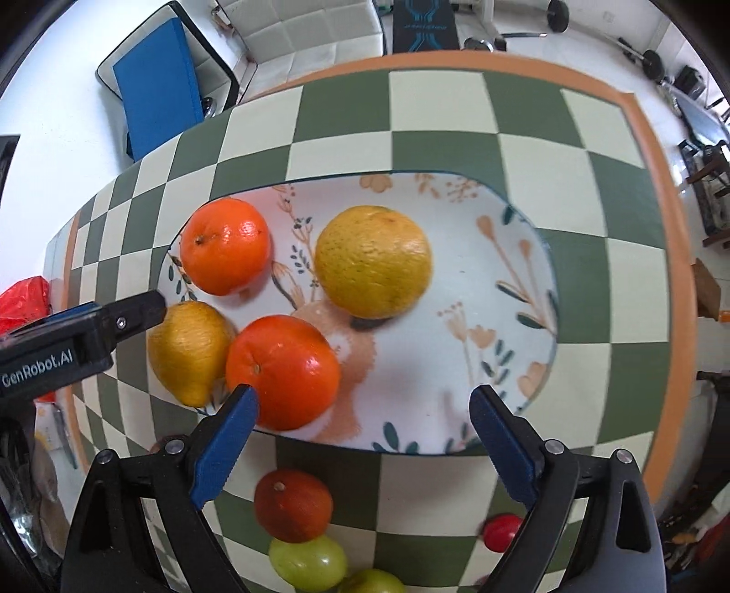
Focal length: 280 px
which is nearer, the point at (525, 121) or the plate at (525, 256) For the point at (525, 121) versus the plate at (525, 256), closer to the camera is the plate at (525, 256).
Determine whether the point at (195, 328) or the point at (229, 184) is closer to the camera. Of the point at (195, 328) and the point at (229, 184), the lower depth value goes to the point at (195, 328).
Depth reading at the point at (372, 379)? The z-distance from the camera to the point at (372, 379) is 16.2 centimetres.
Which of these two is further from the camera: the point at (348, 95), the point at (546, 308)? Between the point at (546, 308) and the point at (348, 95), the one that lies farther from the camera is the point at (348, 95).
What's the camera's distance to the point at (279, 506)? The camera sees the point at (279, 506) at a depth of 13.1 centimetres.
